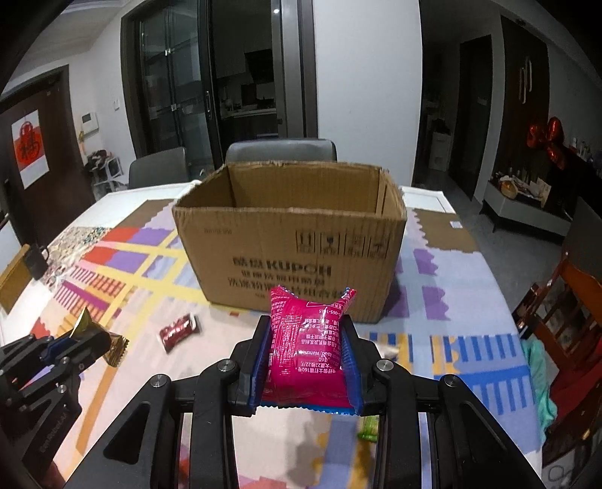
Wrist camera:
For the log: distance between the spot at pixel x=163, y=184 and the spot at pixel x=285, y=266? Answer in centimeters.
Approximately 89.3 centimeters.

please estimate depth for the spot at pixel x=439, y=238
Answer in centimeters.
Approximately 41.0 centimeters.

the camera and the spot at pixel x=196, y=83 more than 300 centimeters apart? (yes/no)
No.

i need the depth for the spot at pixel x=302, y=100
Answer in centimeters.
Approximately 116.9 centimeters.

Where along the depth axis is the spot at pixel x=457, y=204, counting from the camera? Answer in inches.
Approximately 82.5 inches.

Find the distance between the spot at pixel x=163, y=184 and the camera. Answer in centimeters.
Approximately 82.1 centimeters.

